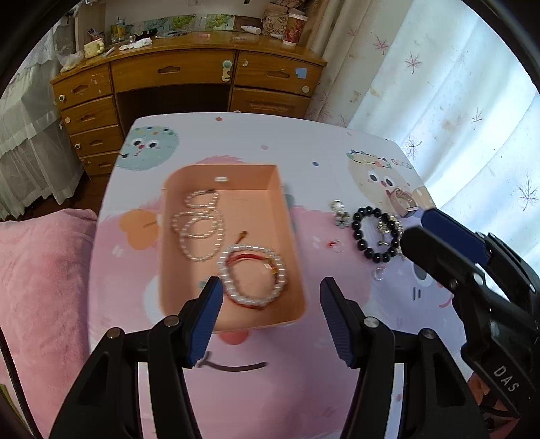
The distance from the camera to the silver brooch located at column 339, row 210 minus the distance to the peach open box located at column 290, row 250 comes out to nine centimetres.
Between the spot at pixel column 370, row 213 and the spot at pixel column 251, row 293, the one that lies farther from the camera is the spot at pixel column 370, row 213.
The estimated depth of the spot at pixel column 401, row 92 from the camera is forty centimetres.
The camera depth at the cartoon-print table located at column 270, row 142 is thirty-four centimetres.
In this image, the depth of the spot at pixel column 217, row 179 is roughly twenty-four centimetres.
